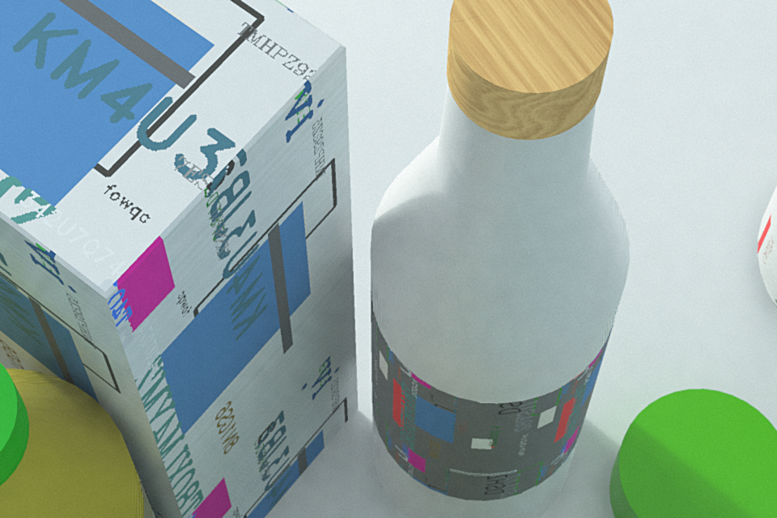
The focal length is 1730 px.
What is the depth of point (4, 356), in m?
0.439
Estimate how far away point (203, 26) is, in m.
0.346
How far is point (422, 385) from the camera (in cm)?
41.2
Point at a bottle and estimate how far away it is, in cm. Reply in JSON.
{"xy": [497, 269], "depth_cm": 36.5}
